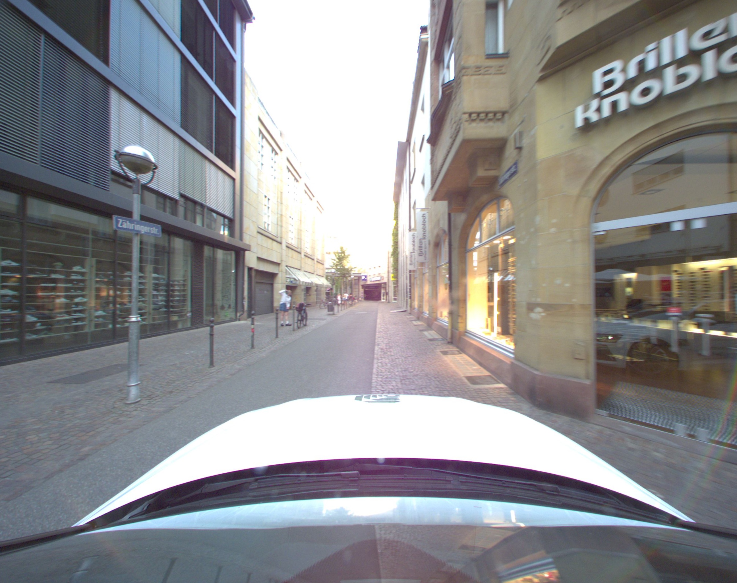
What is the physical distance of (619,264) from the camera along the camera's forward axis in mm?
11359

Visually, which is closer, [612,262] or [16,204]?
[16,204]

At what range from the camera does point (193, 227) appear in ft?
34.5

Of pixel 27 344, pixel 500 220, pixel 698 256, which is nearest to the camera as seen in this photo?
pixel 500 220

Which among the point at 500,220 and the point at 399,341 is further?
the point at 399,341

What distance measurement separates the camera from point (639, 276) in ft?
27.3

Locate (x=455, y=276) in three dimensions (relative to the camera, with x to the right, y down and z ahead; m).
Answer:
(2.28, -0.37, 7.73)

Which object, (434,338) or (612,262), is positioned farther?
(612,262)

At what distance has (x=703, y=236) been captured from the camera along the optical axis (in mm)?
6765

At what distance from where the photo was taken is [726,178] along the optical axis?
399 centimetres

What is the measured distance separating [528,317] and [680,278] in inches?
284

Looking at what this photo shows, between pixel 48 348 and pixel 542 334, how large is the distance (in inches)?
483

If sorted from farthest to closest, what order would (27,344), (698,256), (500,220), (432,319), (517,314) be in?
(432,319), (698,256), (27,344), (500,220), (517,314)

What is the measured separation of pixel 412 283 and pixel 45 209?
1645cm

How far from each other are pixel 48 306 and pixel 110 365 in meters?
4.40

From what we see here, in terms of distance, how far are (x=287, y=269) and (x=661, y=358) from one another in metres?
22.4

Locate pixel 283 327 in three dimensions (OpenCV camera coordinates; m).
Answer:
(-4.11, 1.71, 12.56)

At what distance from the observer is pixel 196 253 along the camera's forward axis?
1178 cm

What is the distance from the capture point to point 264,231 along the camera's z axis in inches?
743

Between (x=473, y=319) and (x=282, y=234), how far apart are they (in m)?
18.3

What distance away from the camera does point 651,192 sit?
457 centimetres

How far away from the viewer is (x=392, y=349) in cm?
735

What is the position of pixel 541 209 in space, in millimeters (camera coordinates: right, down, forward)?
(2172, -1023, 3571)
